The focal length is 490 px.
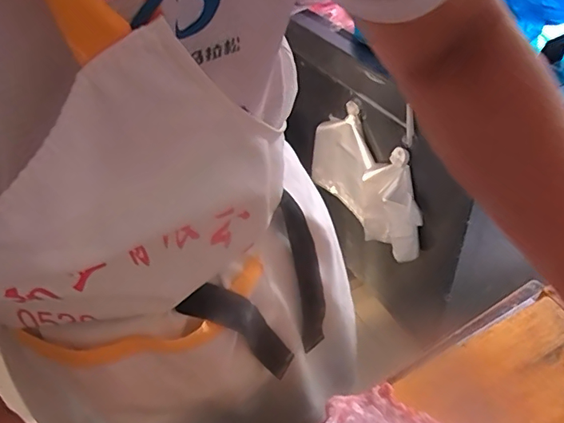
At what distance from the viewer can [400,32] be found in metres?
0.350

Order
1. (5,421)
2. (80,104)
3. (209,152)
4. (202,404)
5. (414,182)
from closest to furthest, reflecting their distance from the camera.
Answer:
(80,104)
(209,152)
(5,421)
(202,404)
(414,182)

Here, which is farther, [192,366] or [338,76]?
[338,76]

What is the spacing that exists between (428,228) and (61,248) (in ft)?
3.126

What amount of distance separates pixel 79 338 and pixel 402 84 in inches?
12.71

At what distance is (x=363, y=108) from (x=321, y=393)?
26.41 inches

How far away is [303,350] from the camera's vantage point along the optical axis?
589 millimetres

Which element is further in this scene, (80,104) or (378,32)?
(378,32)

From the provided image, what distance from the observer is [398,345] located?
148.2cm

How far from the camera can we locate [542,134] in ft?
1.041

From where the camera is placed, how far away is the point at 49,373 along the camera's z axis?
45.0 cm

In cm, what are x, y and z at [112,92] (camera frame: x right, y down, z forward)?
(-7.1, -5.0, 20.6)

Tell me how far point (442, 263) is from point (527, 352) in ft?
1.919

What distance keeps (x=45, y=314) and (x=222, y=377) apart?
188mm

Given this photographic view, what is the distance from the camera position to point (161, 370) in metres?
0.436

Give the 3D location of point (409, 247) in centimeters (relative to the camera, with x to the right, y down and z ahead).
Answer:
(29.3, 8.4, 112.9)

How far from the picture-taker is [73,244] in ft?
0.792

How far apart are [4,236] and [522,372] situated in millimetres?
507

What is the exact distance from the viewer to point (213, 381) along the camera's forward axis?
490 mm

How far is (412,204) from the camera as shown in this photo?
1.076 metres

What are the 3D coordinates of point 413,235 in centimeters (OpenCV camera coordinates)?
(29.8, 5.5, 111.3)

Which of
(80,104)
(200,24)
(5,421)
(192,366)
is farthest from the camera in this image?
(192,366)

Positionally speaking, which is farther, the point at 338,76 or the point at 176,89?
the point at 338,76
